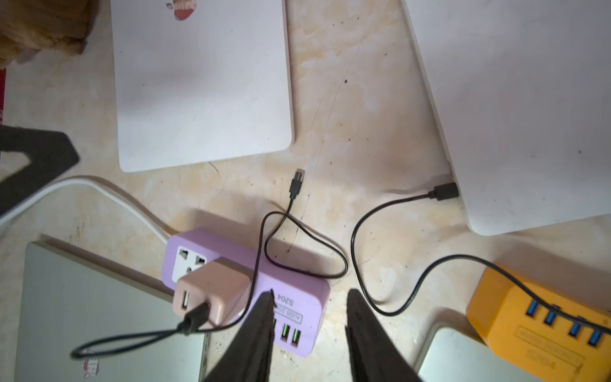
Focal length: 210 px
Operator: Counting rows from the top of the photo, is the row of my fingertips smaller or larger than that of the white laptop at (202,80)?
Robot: The row number is larger for the fingertips.
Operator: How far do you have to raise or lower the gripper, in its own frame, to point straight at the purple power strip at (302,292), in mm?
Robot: Go 56 mm down.
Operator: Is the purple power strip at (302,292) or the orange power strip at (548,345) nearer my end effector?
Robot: The closer one is the purple power strip.
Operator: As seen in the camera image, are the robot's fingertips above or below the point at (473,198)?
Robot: The robot's fingertips appear below the point at (473,198) in the camera image.
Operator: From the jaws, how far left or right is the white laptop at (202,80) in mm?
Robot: 107 mm to the left, more or less.
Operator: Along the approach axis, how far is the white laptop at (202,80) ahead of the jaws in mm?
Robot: Still 174 mm.
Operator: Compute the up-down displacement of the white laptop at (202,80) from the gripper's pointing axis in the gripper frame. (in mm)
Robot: Shift 82 mm up to line up.
